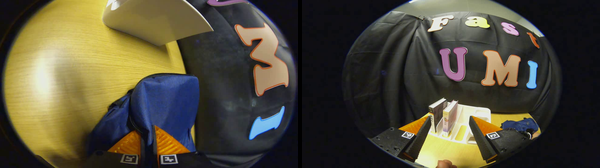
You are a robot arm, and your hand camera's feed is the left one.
<question>From the camera, how far is point (96, 93)? Round it.</question>
<answer>Close to 15 centimeters.</answer>
<question>Which object lies further away from the lens, point (214, 56) or point (157, 60)?</question>
<answer>The farther one is point (214, 56).</answer>
<question>Let me know the depth of point (188, 53). Round it.</question>
<answer>49 centimeters, roughly.</answer>
<question>Tell me the distance between the camera and point (131, 23). Round it.</question>
<answer>The depth is 19 centimeters.</answer>
<question>Relative to the camera, is point (79, 57) farther off than point (224, 46)?</question>
<answer>no</answer>
<question>Work out how far point (131, 23) is from point (96, 93). Round it.</question>
<answer>Just about 19 centimeters.</answer>
<question>I'd like to know the distance between point (79, 57) and point (188, 53). Round it.</question>
<answer>About 52 centimeters.</answer>
